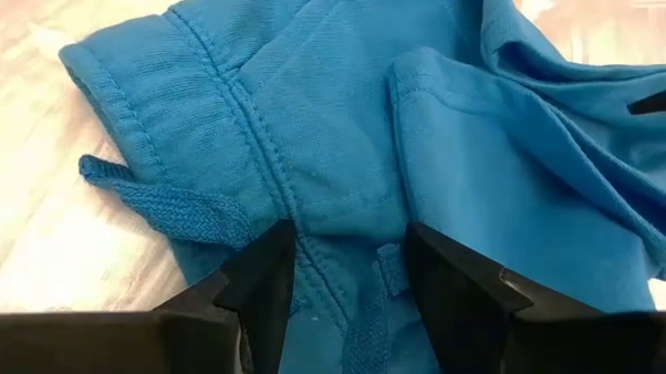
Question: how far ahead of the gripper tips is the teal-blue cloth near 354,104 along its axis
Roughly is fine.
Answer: 3 cm along the approach axis.

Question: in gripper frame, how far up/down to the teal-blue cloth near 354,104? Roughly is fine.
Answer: Move 4 cm up.

